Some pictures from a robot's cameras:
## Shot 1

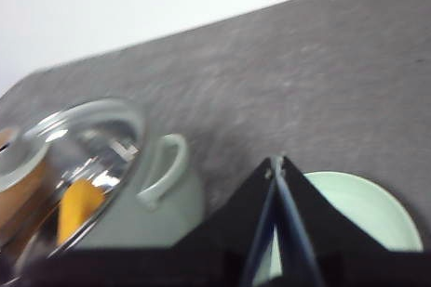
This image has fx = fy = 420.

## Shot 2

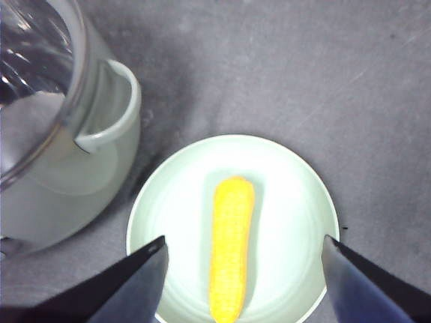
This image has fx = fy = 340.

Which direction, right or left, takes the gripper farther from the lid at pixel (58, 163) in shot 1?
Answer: right
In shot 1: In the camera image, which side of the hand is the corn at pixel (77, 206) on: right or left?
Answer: left
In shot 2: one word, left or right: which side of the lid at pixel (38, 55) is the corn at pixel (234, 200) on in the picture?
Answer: right
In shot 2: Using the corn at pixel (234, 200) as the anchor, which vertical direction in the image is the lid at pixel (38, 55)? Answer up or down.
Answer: up
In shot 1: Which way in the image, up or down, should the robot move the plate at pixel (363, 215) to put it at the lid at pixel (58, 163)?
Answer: up
